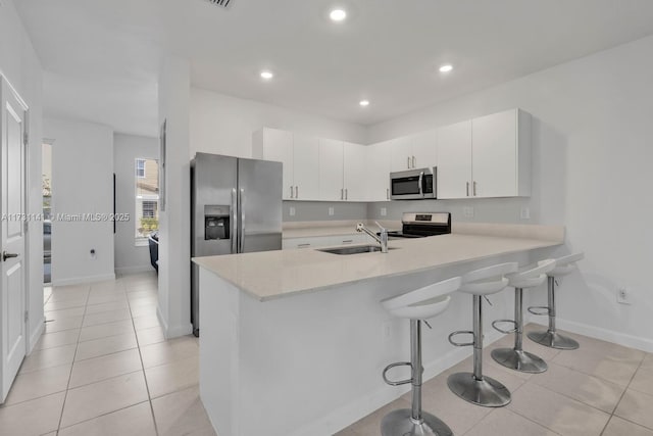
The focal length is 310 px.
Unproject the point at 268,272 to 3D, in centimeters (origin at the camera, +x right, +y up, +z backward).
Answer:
(-28, -26, -154)

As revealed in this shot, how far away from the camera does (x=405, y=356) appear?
6.85 feet

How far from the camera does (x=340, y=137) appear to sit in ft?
16.3

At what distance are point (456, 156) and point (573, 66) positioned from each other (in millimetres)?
1287

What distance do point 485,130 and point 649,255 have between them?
5.75 feet

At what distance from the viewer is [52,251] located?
16.5 feet

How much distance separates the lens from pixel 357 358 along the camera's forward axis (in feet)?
5.99

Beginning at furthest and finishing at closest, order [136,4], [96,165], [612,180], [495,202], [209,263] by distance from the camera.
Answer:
[96,165]
[495,202]
[612,180]
[136,4]
[209,263]

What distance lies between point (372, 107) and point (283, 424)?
12.6ft

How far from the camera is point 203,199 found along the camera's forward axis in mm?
2965

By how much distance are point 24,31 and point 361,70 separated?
2.84 meters

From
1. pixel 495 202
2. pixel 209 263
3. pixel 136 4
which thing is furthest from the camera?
pixel 495 202

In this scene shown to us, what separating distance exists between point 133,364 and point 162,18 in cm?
266

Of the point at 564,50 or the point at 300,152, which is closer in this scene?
the point at 564,50

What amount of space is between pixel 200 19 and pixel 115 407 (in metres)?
2.71

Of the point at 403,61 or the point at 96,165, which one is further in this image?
the point at 96,165

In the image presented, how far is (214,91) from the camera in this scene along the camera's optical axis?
147 inches

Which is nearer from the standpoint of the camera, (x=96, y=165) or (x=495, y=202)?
(x=495, y=202)

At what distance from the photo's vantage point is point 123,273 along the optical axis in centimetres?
602

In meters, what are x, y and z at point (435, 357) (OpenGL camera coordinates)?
(0.80, -1.03, -2.32)

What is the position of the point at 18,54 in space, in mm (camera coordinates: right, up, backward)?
(-2295, 1218, -2348)

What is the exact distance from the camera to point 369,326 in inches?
74.2

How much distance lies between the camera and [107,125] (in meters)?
5.30
